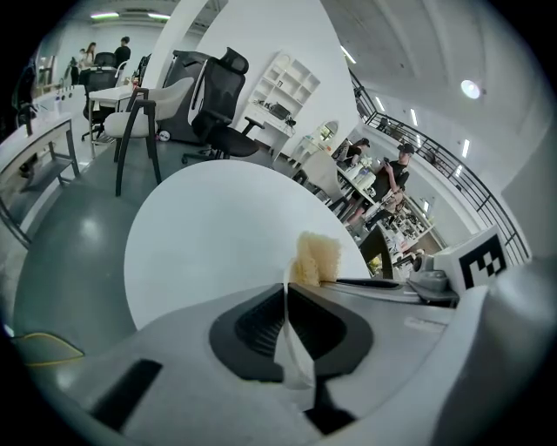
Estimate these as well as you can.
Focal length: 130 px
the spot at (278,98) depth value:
1.81 metres
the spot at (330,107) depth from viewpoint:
2.11 metres
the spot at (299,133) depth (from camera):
2.42 metres
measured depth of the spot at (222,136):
0.91 metres
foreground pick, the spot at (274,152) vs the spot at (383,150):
the spot at (274,152)
